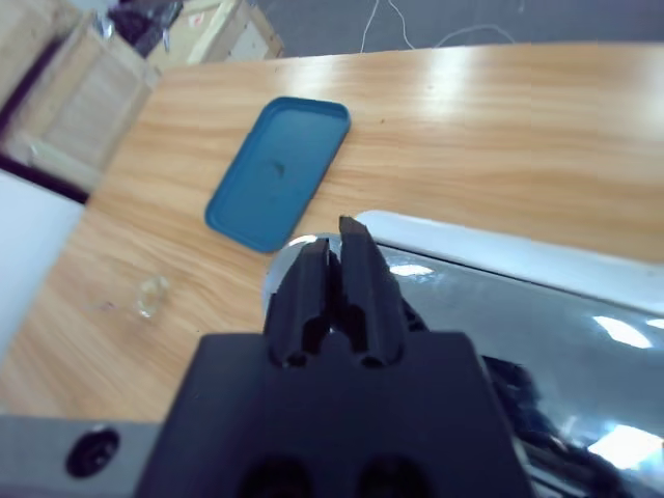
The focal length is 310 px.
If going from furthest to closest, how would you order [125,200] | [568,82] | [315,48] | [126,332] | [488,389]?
[315,48] > [125,200] > [126,332] > [568,82] > [488,389]

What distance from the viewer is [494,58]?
0.35 meters

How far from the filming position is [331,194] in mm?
385

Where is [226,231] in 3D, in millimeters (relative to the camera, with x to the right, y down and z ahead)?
(-155, -43, 422)

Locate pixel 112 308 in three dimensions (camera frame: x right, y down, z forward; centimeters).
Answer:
(-35.2, 7.1, 47.5)

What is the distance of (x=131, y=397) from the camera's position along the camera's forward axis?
40.7cm

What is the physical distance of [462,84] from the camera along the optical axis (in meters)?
0.36

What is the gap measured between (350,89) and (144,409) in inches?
19.79

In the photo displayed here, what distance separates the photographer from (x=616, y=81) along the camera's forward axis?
293 mm

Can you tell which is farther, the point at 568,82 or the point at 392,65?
the point at 392,65

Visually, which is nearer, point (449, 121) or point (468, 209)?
point (468, 209)

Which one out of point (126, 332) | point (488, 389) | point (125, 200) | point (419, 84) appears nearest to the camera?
point (488, 389)

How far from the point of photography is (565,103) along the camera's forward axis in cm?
30.7

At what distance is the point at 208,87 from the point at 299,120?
24.3cm

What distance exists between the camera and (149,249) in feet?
1.59

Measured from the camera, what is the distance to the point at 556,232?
278 millimetres

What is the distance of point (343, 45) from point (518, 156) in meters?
1.62

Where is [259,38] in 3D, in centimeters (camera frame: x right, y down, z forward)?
(-30.7, -86.0, 117.4)

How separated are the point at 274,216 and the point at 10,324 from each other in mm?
652

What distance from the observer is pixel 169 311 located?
1.406 feet

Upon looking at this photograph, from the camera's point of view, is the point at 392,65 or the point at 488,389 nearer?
the point at 488,389

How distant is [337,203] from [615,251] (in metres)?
0.27

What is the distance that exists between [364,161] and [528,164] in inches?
6.94
